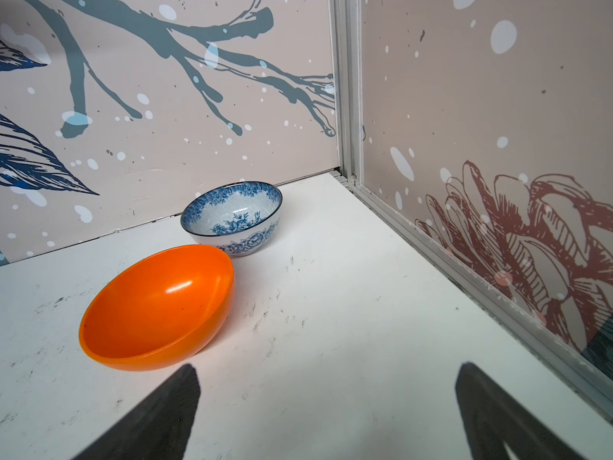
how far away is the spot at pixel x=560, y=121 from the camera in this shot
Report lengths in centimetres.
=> 19.0
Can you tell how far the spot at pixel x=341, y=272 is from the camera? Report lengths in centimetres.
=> 29.1
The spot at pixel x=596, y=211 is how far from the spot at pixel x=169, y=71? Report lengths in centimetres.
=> 51.5
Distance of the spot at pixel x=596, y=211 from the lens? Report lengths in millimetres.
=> 185
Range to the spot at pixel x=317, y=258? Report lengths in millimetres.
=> 316
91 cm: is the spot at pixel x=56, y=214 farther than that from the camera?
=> nope
